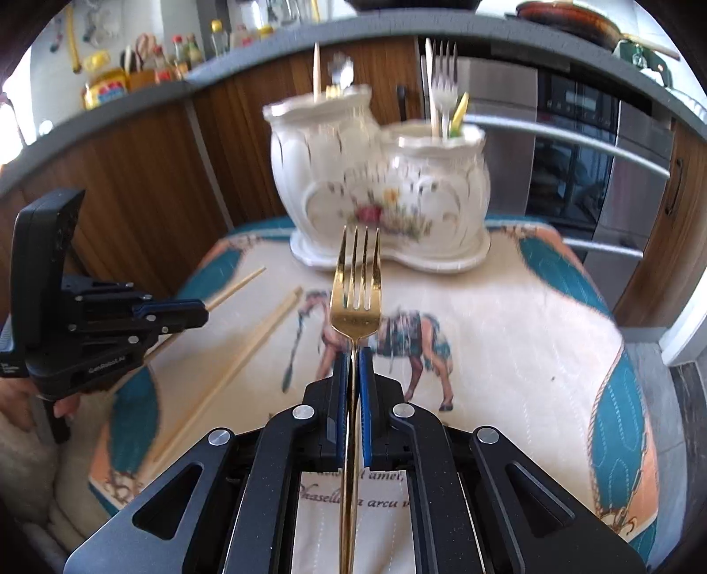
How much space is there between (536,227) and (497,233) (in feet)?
0.205

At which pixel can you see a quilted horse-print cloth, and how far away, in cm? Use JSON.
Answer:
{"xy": [508, 336], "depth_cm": 17.0}

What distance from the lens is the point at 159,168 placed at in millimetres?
390

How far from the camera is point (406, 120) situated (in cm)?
37.8

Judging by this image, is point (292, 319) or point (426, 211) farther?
point (292, 319)

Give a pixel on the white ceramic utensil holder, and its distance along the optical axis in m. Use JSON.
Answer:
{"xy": [376, 186], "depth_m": 0.180}

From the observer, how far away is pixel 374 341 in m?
0.189

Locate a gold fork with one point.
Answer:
[357, 287]

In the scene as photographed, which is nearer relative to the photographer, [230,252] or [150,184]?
[230,252]

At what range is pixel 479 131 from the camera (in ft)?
0.542

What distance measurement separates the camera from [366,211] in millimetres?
195

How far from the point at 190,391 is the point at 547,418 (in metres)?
0.247

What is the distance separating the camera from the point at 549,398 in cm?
12.9

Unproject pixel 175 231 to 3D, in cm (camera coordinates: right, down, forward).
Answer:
(-36.4, -12.4, 45.9)

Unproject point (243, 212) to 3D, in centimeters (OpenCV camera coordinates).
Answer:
(-26.4, -19.1, 59.6)

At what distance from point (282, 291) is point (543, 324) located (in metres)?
0.222

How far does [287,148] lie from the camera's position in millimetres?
167

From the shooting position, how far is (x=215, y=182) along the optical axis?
54.7cm

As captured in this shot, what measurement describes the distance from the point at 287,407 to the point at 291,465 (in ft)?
0.354
